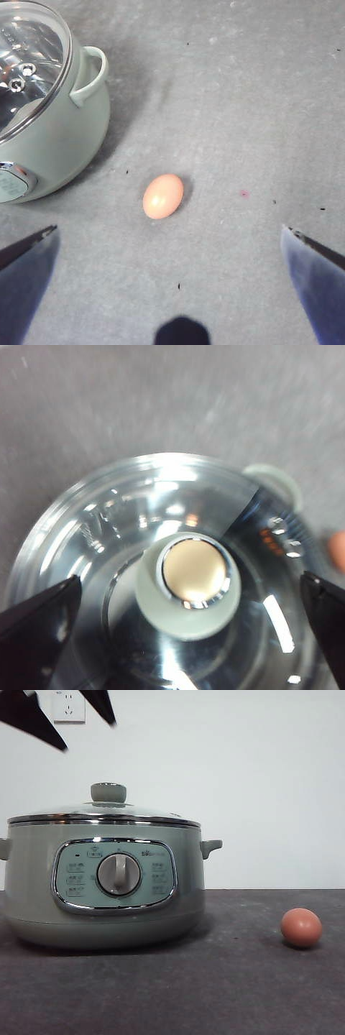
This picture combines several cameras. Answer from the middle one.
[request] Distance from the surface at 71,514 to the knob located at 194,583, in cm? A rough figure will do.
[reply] My estimate is 13 centimeters.
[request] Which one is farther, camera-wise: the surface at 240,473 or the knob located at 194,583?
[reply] The surface at 240,473 is more distant.
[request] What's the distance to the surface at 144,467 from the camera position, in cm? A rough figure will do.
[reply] 29 centimeters, roughly.
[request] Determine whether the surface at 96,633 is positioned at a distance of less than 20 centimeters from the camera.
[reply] No
